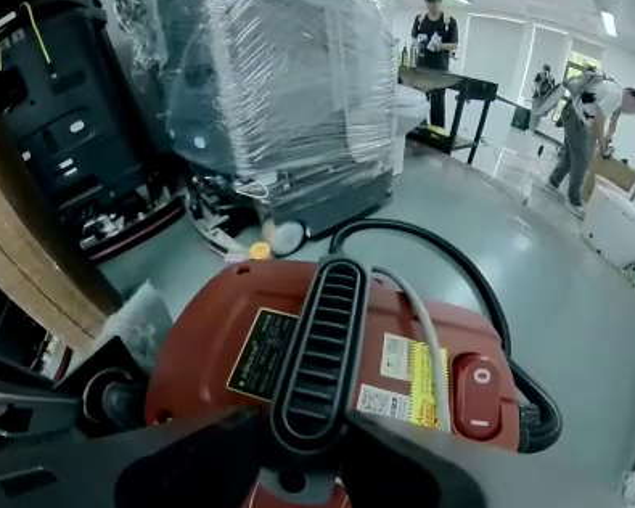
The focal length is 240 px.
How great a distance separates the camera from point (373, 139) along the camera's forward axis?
761 mm

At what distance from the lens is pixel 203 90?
483 mm

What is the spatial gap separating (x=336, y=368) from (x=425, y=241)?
885 mm

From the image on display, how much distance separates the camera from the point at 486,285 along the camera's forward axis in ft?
2.241

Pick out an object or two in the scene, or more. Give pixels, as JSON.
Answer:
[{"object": "vacuum", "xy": [251, 346]}, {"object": "black ribbed handle", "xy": [314, 336]}, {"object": "wrapped pallet", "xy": [251, 55]}]

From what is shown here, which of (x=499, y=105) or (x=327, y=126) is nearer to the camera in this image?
(x=327, y=126)

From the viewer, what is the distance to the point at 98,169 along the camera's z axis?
69.9 centimetres

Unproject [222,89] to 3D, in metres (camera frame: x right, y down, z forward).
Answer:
(-0.197, -0.364, 0.466)

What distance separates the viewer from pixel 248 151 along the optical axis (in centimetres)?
56.4

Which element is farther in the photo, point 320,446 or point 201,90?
point 201,90

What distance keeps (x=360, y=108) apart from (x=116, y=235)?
0.994 meters

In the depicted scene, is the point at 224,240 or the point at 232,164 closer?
the point at 232,164

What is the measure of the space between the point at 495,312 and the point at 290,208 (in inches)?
26.64

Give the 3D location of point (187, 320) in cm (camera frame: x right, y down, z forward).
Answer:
(-8.1, 4.0, 13.5)

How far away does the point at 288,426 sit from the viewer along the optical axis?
0.079 meters

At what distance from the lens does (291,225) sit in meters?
0.760

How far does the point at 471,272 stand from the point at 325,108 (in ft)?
2.187

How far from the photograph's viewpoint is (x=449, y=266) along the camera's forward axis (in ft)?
2.590
